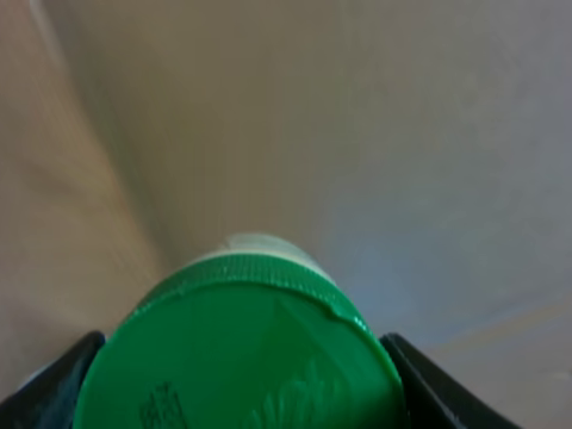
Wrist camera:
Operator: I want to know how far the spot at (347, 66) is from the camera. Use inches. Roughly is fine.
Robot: About 10 in
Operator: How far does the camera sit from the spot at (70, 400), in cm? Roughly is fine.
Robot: About 6 cm
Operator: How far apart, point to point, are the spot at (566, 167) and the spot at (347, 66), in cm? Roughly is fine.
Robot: About 14 cm
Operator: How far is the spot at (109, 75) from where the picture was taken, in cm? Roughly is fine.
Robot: About 39 cm
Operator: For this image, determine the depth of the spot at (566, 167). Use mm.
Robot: About 208 mm
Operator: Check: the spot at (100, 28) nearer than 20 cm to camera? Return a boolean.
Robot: False
